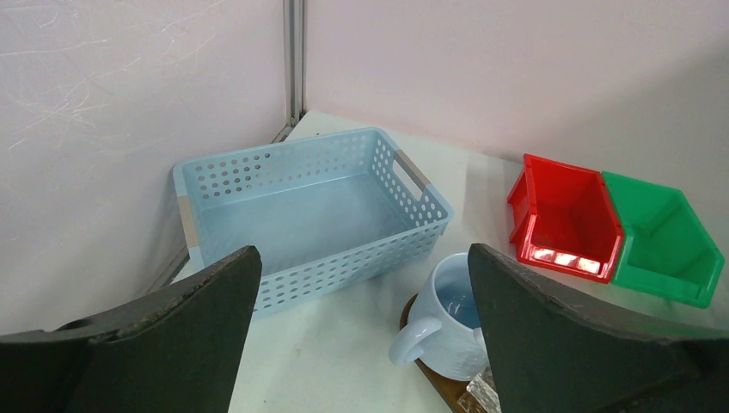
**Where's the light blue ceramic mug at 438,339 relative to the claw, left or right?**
right

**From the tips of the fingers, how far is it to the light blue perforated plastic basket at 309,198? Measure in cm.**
42.2 cm

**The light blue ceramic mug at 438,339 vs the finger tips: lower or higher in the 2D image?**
lower

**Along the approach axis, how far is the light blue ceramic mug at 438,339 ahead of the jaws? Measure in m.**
0.042 m

